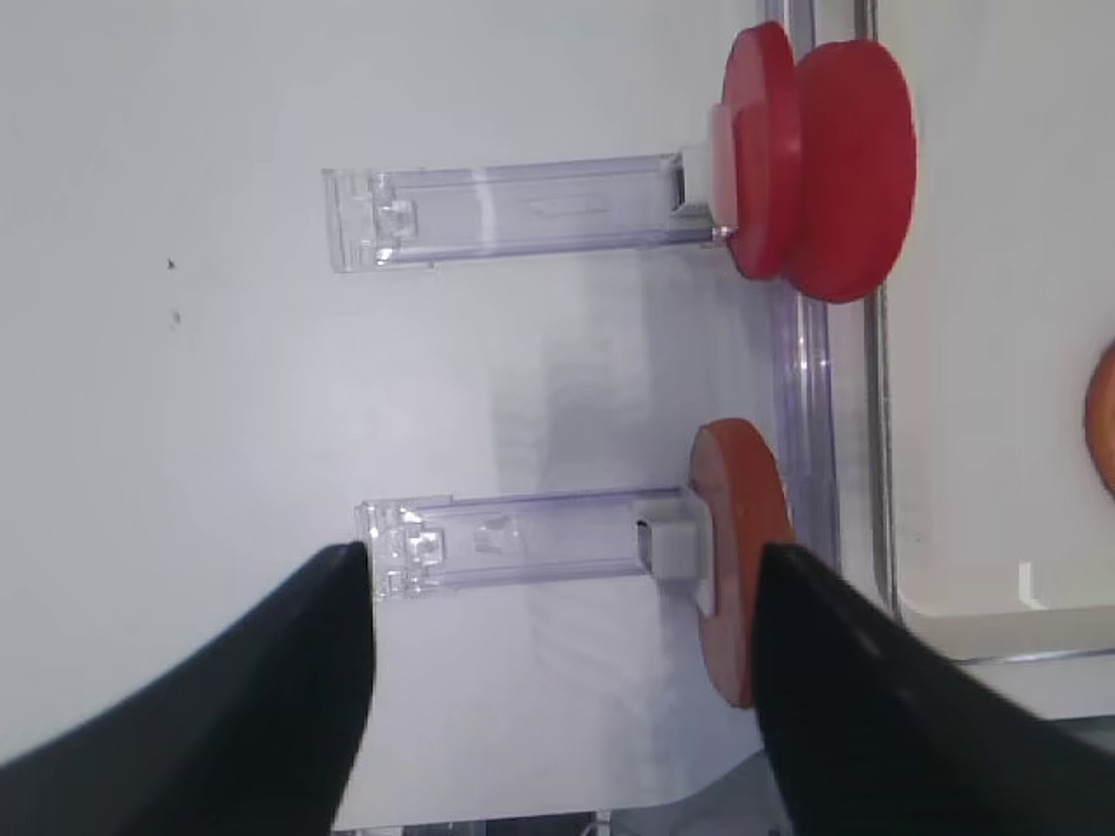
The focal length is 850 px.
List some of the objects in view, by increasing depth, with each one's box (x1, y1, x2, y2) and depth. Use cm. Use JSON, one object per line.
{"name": "red disc", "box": [690, 420, 794, 707], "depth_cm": 25.5}
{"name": "red disc", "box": [784, 40, 916, 301], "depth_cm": 26.0}
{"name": "red disc", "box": [721, 23, 801, 279], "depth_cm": 26.4}
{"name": "clear plastic rail", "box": [322, 153, 713, 272], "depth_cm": 32.9}
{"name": "clear plastic rail", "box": [357, 489, 683, 601], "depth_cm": 33.6}
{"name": "white plastic tray", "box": [878, 0, 1115, 658], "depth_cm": 33.9}

